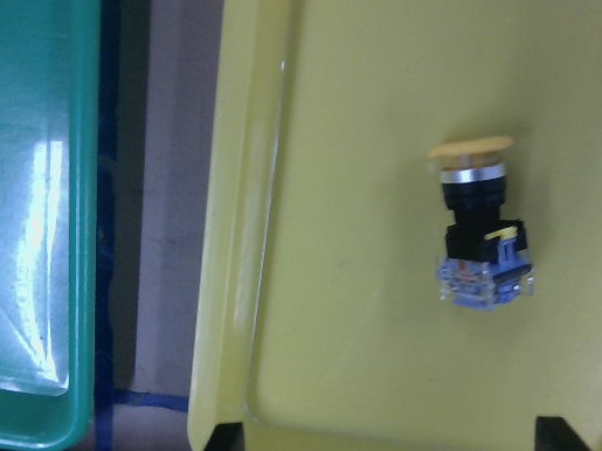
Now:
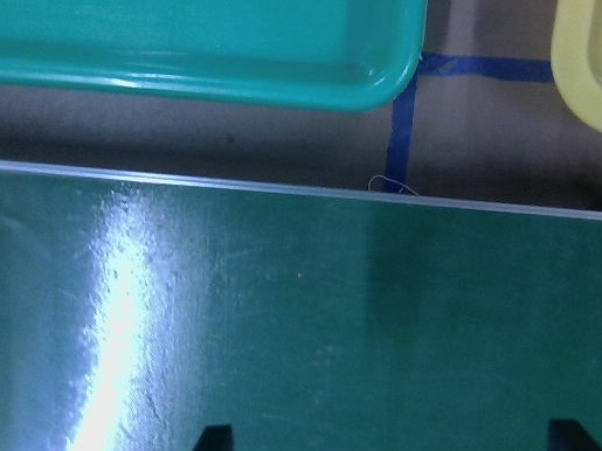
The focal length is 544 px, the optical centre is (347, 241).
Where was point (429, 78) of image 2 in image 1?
[125, 407]
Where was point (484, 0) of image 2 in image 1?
[161, 356]
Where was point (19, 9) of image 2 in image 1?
out of view
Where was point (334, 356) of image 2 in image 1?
out of view
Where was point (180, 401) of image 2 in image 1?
out of view
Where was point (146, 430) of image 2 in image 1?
out of view
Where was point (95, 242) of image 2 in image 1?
out of view
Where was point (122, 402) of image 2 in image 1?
out of view
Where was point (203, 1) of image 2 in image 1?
out of view
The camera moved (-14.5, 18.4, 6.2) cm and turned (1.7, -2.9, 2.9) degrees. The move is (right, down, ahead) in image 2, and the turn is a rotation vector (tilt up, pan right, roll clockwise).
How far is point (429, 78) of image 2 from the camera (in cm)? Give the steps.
In image 1: (125, 407)
Lens distortion: small
Corrected for the turn = (125, 407) rotated by (-1.7, 2.9, -2.9) degrees = (163, 432)
Shift in y = 432 - 78 = 354 px
Pixels from centre = 432 - 241 = 191 px
Depth = (focal length * move down - pixels from centre * move ahead) / shift = (544 * 18.4 - 191 * 6.2) / 354 = (10009.6 - 1184.2) / 354 = 8825.4 / 354 = 24.9 cm
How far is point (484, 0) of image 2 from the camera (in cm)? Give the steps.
In image 1: (161, 356)
Lens distortion: small
Corrected for the turn = (161, 356) rotated by (-1.7, 2.9, -2.9) degrees = (196, 380)
Shift in y = 380 - 0 = 380 px
Pixels from centre = 380 - 241 = 139 px
Depth = (focal length * move down - pixels from centre * move ahead) / shift = (544 * 18.4 - 139 * 6.2) / 380 = (10009.6 - 861.8) / 380 = 9147.8 / 380 = 24.1 cm
